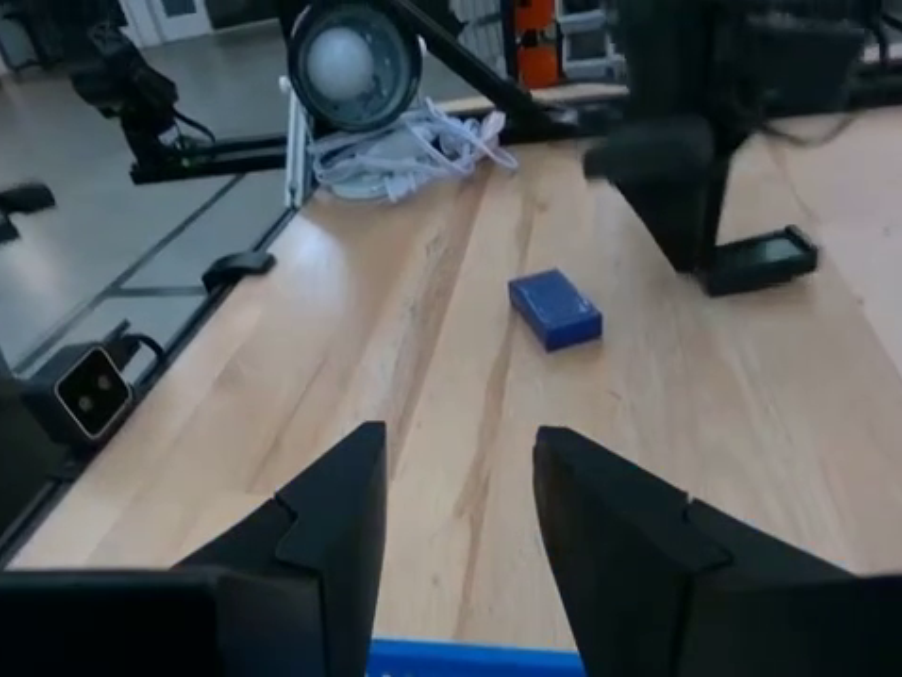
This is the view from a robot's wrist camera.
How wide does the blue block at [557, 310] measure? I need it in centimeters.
approximately 3.7 cm

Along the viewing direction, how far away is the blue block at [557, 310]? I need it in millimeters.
approximately 357 mm

